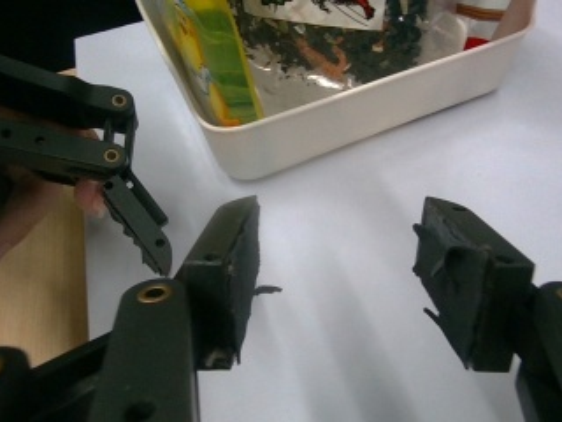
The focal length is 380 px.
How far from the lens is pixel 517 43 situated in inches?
8.99

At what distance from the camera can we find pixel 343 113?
0.219 metres

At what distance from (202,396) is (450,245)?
0.440ft

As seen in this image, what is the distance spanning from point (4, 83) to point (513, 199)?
0.247 meters

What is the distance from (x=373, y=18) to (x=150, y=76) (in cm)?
20.6

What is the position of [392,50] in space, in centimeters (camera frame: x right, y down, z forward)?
(6.7, -9.6, 22.4)

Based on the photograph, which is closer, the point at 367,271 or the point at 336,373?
the point at 336,373

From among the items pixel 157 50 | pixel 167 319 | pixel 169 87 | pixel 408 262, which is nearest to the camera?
pixel 167 319

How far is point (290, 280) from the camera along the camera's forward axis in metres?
0.198

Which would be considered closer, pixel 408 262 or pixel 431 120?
pixel 408 262

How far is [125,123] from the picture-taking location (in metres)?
0.155

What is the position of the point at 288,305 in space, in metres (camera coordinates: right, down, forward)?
(0.004, 0.047, 0.190)

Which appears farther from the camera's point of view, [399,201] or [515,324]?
[399,201]

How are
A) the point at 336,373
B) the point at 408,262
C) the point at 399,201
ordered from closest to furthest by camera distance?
the point at 336,373 < the point at 408,262 < the point at 399,201

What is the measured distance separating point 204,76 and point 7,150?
9.2 centimetres

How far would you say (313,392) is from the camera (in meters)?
0.164

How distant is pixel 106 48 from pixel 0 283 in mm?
245

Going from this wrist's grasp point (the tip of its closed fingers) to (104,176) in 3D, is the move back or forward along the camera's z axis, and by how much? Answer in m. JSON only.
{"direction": "forward", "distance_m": 0.034}

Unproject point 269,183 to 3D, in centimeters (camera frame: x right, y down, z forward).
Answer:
(-0.7, -1.7, 24.2)

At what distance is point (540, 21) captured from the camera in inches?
12.69

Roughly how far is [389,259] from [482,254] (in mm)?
129

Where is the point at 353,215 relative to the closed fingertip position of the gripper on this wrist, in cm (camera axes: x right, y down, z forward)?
(2.7, -0.4, 10.7)

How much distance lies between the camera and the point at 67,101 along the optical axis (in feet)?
0.495

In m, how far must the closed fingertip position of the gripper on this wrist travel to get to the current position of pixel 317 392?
0.088

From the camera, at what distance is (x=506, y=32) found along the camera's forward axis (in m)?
0.247

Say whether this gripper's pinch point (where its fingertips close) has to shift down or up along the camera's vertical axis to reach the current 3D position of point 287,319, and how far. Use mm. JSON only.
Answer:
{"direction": "down", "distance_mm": 46}

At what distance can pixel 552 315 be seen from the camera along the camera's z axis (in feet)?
0.195
